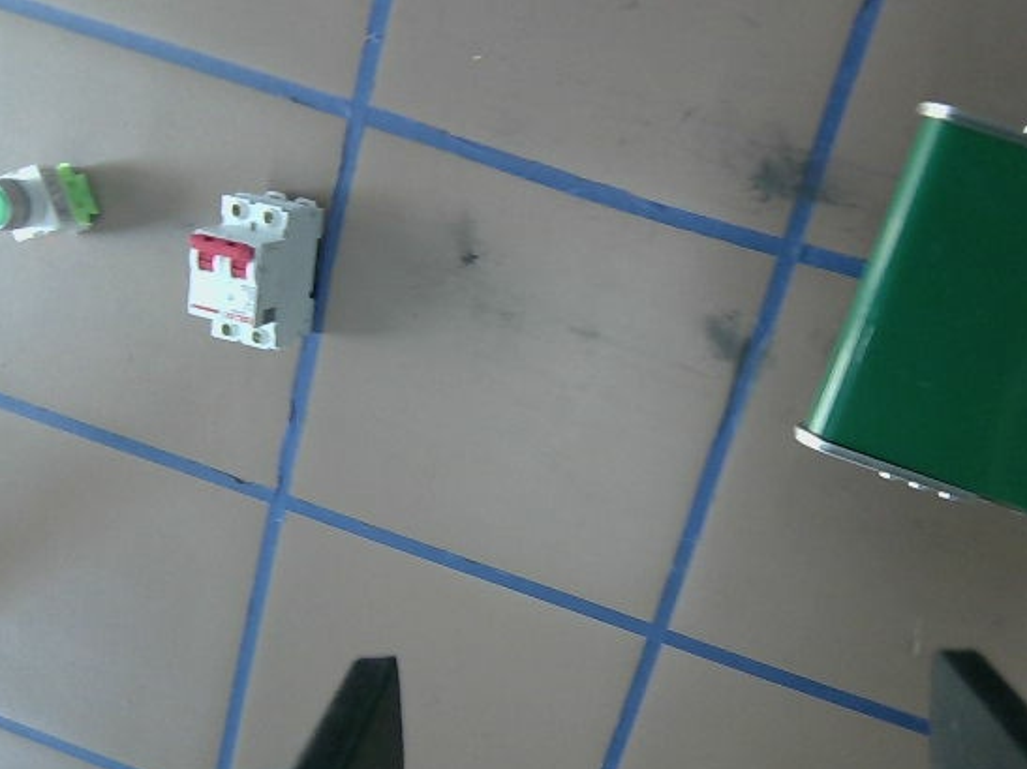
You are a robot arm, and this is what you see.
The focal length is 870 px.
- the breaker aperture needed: 0.070 meters.
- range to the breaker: 0.432 meters.
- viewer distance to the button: 0.468 meters.
